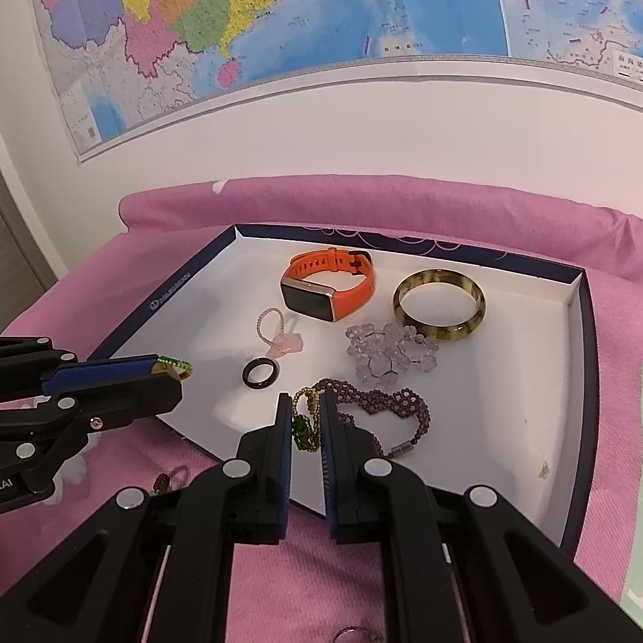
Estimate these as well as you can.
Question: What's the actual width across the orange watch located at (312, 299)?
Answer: 6.4 centimeters

